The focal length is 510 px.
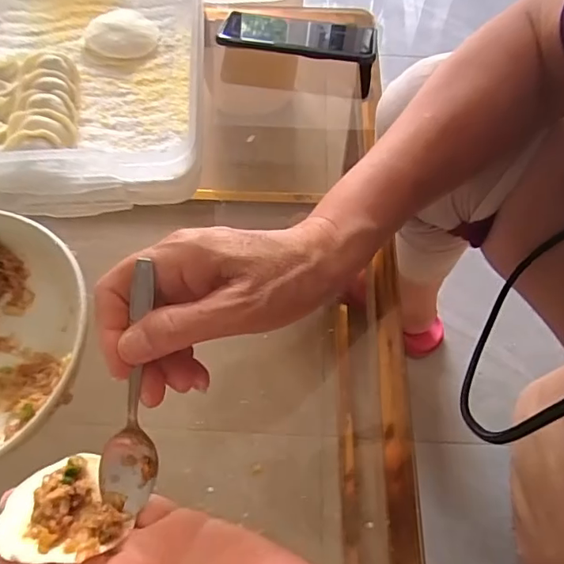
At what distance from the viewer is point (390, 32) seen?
49.62 inches

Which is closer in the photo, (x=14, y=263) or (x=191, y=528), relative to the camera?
(x=191, y=528)

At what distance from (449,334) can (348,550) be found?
35.0 cm

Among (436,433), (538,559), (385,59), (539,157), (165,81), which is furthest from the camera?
(385,59)

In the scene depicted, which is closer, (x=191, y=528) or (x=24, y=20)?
(x=191, y=528)

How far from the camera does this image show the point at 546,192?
0.394 metres

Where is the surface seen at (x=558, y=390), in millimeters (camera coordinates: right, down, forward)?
(329, 126, 612)

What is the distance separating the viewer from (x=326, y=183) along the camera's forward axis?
1118mm

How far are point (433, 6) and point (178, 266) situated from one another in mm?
1445

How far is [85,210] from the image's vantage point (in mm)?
436

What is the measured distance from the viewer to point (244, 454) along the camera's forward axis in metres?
0.746

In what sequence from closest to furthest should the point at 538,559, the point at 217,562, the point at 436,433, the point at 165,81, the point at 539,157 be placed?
the point at 217,562, the point at 539,157, the point at 165,81, the point at 538,559, the point at 436,433

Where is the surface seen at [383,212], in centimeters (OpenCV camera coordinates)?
(5.6, -3.9, 27.8)

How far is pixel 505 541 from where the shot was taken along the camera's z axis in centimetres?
72.1

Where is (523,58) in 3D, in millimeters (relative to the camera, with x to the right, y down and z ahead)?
(151, -141, 305)

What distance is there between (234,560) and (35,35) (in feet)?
1.593

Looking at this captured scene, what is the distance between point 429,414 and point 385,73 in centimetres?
79.5

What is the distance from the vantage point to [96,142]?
0.425 metres

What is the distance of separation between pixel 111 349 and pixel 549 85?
31.6 cm

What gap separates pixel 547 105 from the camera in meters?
0.341

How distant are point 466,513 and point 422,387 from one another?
177 millimetres

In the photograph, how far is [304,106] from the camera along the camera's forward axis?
38.61 inches

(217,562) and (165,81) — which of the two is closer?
(217,562)
